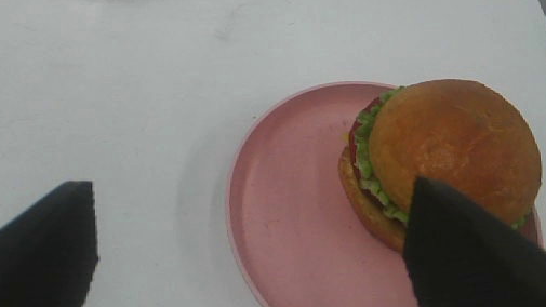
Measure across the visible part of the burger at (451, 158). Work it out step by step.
Physical size ≈ 12.1 cm
Endpoints: (341, 181), (535, 141)
Apparent size = sqrt((535 - 341)^2 + (181 - 141)^2) = 198 px
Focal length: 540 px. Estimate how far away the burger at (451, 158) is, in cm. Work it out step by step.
Depth = focal length * physical size / apparent size = 540 * 12.1 / 198 = 33.0 cm
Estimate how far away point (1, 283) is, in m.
0.078
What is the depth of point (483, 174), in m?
0.298
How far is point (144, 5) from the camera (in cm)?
53.2
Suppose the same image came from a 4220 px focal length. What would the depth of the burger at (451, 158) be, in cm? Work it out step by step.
Depth = focal length * physical size / apparent size = 4220 * 12.1 / 198 = 257.9 cm
